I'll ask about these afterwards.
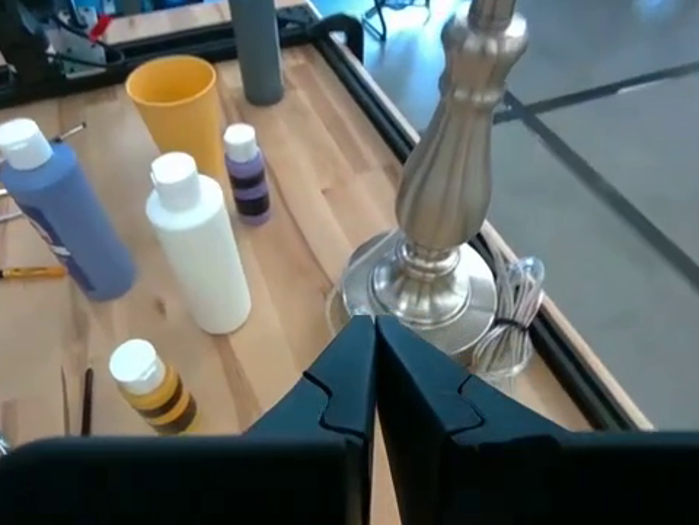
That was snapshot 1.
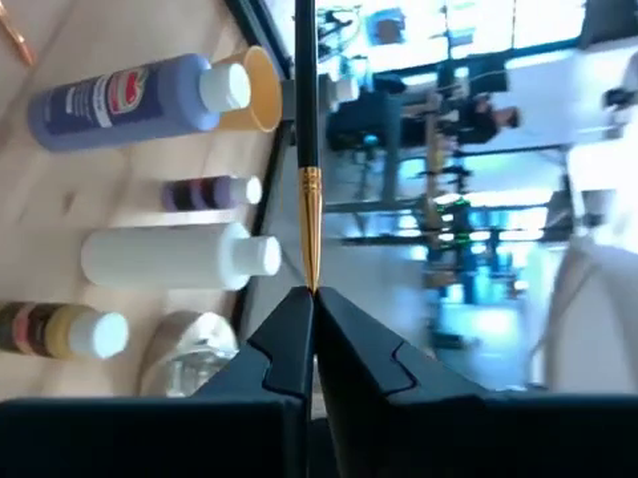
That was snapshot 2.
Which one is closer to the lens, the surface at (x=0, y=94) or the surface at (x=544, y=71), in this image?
the surface at (x=0, y=94)
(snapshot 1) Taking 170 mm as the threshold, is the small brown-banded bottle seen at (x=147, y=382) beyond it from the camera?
yes
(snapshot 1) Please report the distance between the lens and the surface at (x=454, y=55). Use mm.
about 224 mm
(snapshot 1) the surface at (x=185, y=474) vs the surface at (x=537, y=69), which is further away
the surface at (x=537, y=69)
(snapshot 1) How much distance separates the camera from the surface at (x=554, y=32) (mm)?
about 2408 mm
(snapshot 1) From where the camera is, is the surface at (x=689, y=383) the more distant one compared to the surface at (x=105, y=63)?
yes
